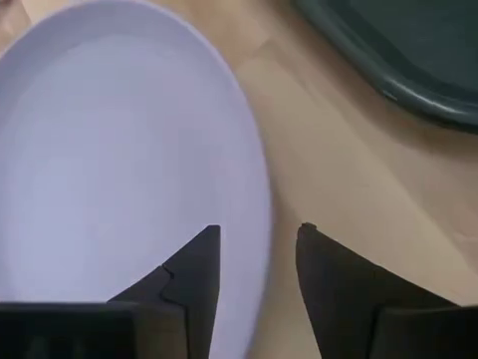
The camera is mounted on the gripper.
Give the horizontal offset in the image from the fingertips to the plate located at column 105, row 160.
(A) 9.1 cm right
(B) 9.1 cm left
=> (B)
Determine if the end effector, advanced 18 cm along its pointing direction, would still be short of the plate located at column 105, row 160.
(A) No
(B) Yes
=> (A)
